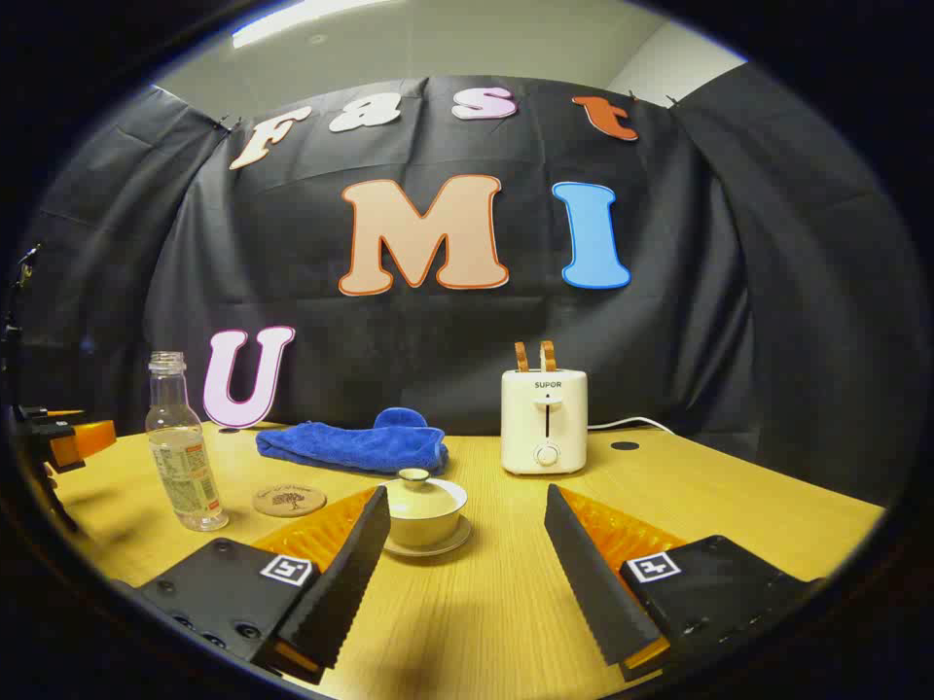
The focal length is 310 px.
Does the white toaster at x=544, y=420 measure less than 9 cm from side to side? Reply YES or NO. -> NO
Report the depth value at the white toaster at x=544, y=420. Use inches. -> ~17.1 in
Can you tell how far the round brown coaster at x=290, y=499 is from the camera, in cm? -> ~31.3 cm
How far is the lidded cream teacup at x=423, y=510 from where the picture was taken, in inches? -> ~9.0 in
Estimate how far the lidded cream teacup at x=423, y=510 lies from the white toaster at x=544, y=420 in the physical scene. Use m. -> ~0.256 m
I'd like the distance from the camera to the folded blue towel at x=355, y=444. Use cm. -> ~49.9 cm
